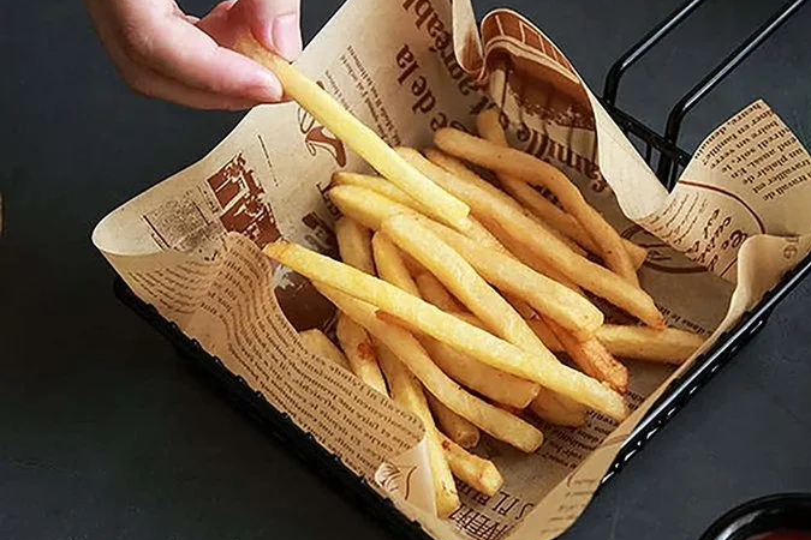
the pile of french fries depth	68 cm.
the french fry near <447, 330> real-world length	12 cm.
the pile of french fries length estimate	16 cm.
